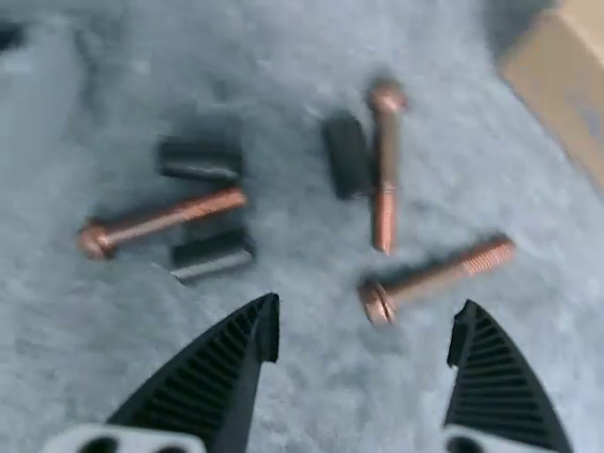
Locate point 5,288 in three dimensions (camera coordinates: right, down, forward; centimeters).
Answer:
(-14.0, 2.8, 19.4)

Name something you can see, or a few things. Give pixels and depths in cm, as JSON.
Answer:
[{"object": "loose bolt", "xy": [434, 276], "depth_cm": 18.9}]

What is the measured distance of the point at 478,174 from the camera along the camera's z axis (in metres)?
0.20

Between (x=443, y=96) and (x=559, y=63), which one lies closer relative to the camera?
(x=559, y=63)

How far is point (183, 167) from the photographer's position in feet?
0.62

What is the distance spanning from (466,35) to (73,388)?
0.24 m

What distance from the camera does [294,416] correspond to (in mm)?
189

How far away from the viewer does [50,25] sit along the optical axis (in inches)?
8.05

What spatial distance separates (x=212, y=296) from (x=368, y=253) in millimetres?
74

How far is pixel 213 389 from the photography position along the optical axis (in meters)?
0.09

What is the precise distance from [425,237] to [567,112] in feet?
0.26

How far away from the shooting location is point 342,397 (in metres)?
0.19

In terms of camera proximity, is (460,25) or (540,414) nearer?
(540,414)

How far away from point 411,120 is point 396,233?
0.05 m

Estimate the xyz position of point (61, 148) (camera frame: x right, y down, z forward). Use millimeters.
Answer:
(-117, -36, 199)

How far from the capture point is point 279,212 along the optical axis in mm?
197

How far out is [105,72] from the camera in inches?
7.97

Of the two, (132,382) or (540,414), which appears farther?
(132,382)
